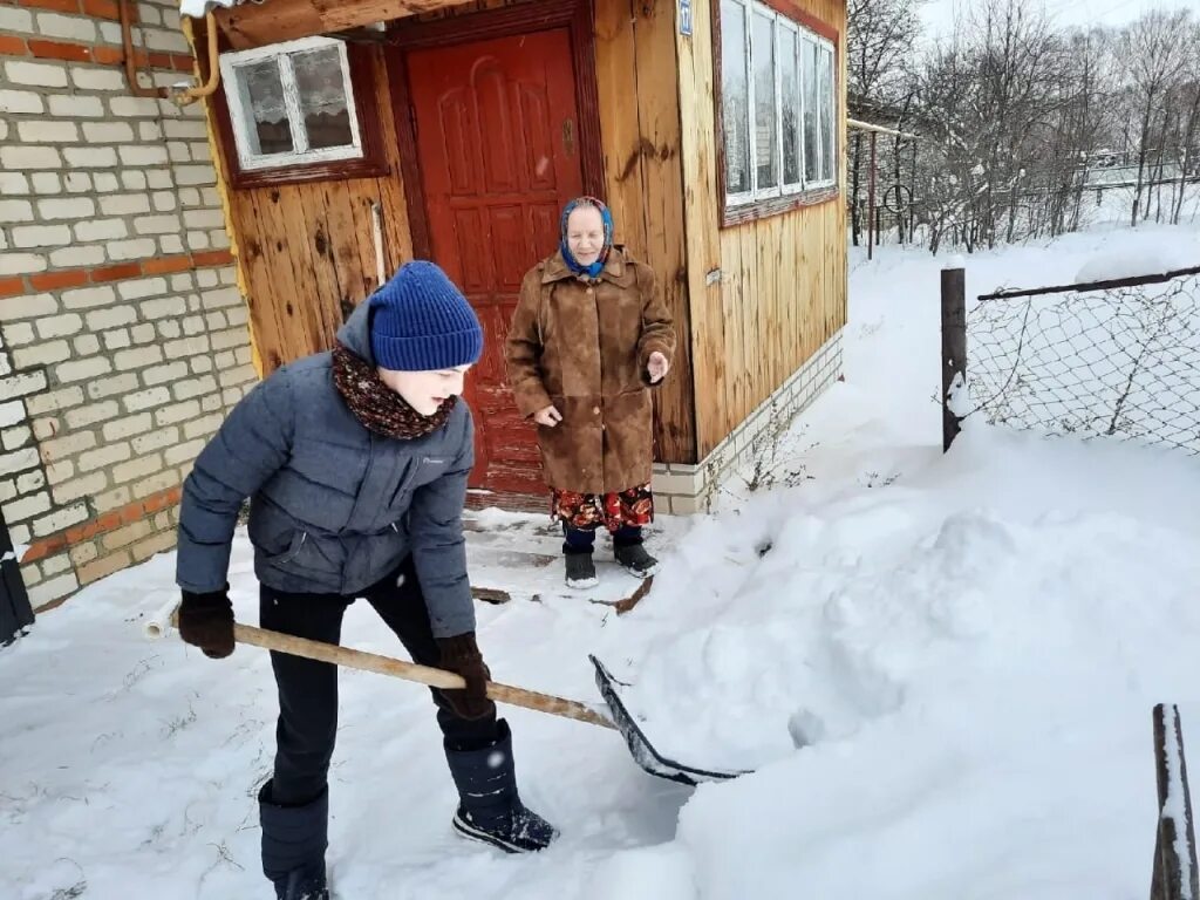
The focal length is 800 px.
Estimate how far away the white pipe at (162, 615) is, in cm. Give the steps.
Edges: (180, 596), (150, 636)
Physical size ≈ 12.1 cm
Size in the image = √((180 - 150)² + (636 - 596)²) = 50 px
Distance from the camera = focal length · physical size / size in the image = 800 · 12.1 / 50 = 193.6 cm
